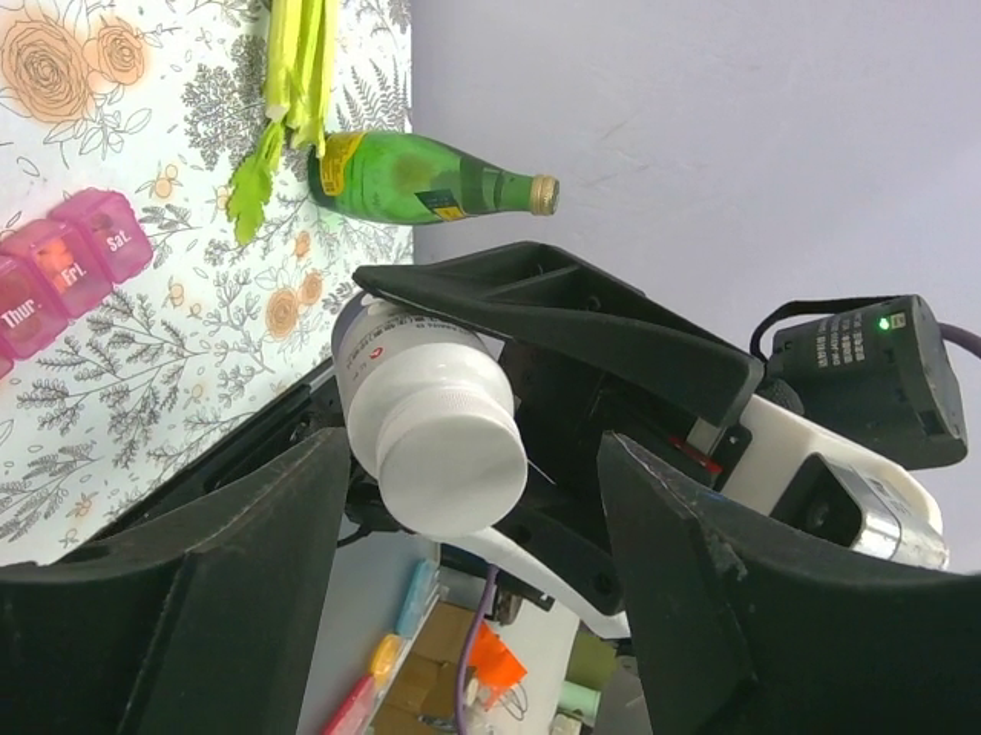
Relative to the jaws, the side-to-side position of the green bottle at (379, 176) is 72mm left.
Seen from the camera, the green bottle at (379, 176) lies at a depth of 433mm.
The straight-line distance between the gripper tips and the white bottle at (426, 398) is 17mm.
